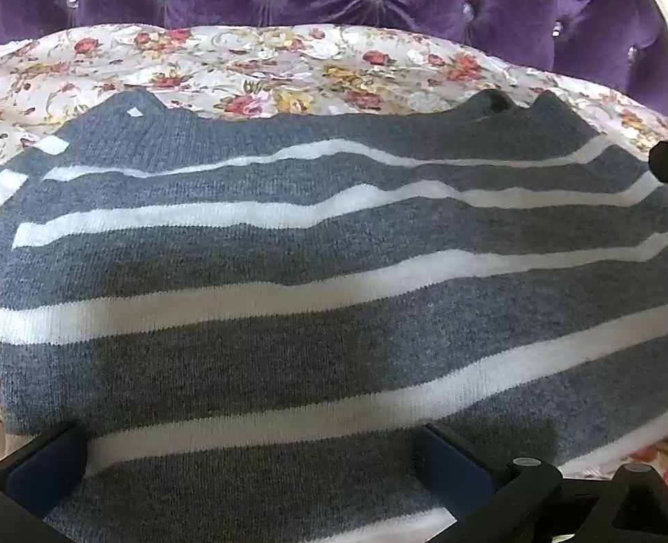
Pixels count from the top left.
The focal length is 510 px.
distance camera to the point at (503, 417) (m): 0.142
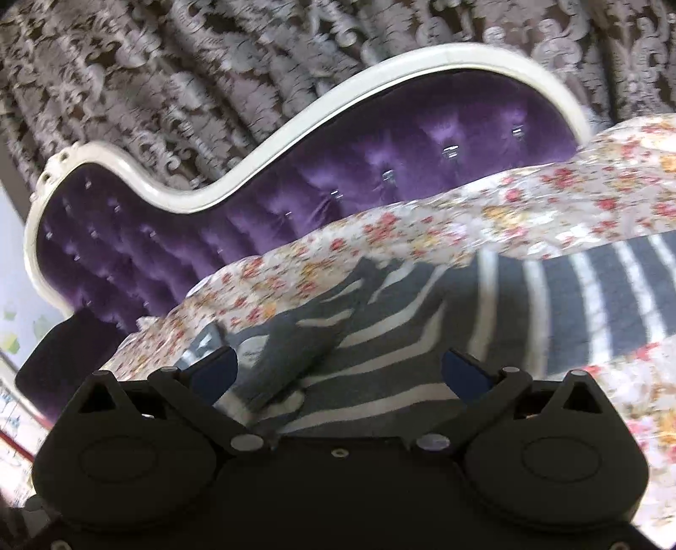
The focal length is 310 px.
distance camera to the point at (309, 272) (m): 0.414
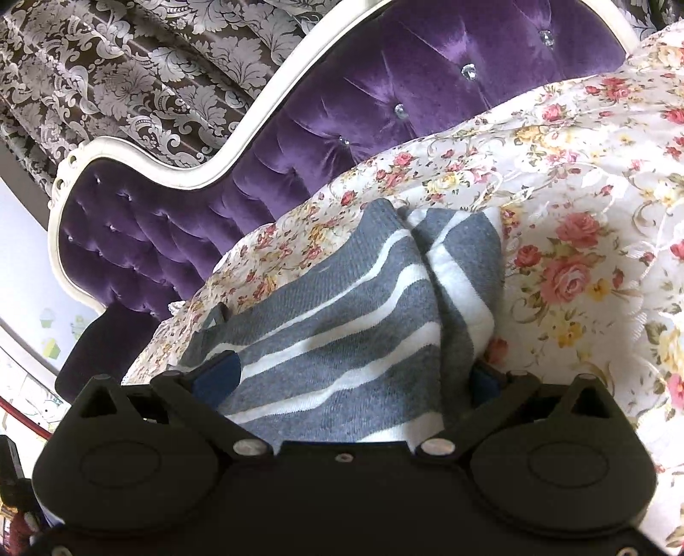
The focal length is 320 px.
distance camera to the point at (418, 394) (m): 0.104
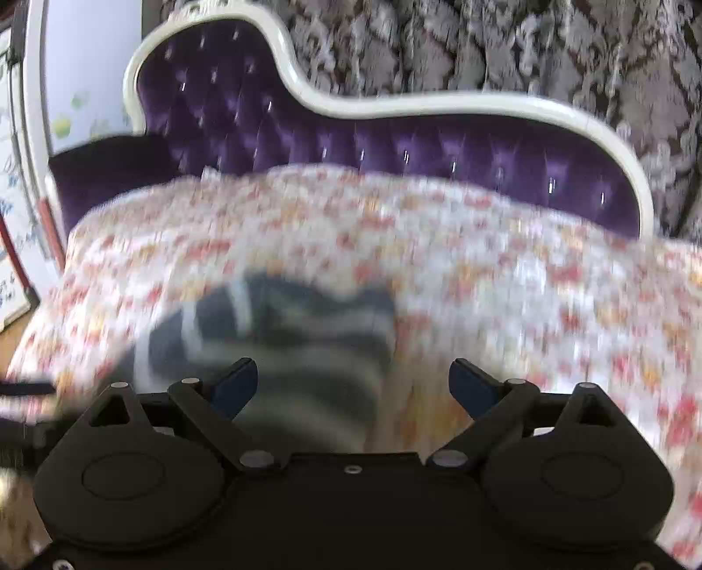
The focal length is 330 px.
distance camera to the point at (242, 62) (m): 0.624
